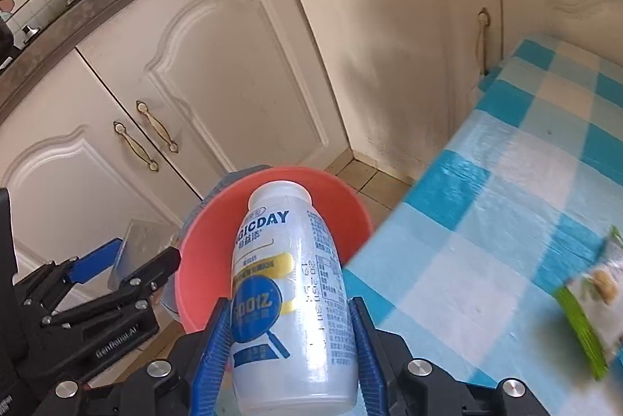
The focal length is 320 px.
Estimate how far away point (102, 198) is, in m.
0.524
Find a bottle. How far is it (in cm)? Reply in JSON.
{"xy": [293, 353], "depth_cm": 8.6}
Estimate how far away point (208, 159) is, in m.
0.642
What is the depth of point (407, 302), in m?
0.163
